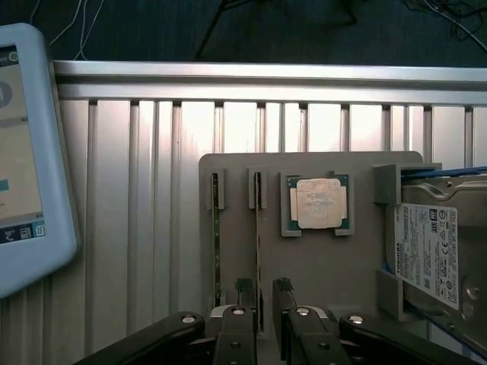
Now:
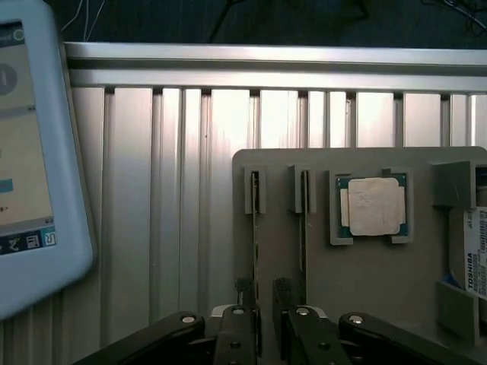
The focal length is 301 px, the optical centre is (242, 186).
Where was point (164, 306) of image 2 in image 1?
[140, 290]
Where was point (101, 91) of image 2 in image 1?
[85, 103]
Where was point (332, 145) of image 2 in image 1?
[286, 149]
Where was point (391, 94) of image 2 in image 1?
[338, 105]
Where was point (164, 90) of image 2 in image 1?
[140, 102]
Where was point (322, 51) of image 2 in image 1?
[278, 67]
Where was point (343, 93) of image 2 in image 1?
[296, 105]
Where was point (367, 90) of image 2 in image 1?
[317, 102]
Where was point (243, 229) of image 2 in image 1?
[207, 223]
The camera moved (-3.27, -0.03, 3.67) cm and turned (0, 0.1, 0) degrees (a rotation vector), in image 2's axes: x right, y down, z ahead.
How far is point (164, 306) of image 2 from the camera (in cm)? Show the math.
In image 1: (140, 290)
Lens distortion: small
Corrected for the turn = (140, 290) rotated by (0, -0.1, 0) degrees = (139, 290)
Disparity in x = 139 - 164 = -25 px
Pixels from centre = 139 - 242 = -103 px
Depth = (focal length * move right - pixels from centre * move ahead) / disparity = (301 * (-3.27) - (-103) * 3.67) / (-25) = (-984.27 - (-378.01)) / (-25) = -606.26 / (-25) = 24.3 cm
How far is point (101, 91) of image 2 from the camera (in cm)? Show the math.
In image 1: (85, 103)
Lens distortion: small
Corrected for the turn = (85, 103) rotated by (0, -0.1, 0) degrees = (84, 103)
Disparity in x = 84 - 101 = -17 px
Pixels from centre = 84 - 242 = -158 px
Depth = (focal length * move right - pixels from centre * move ahead) / disparity = (301 * (-3.27) - (-158) * 3.67) / (-17) = (-984.27 - (-579.86)) / (-17) = -404.41 / (-17) = 23.8 cm
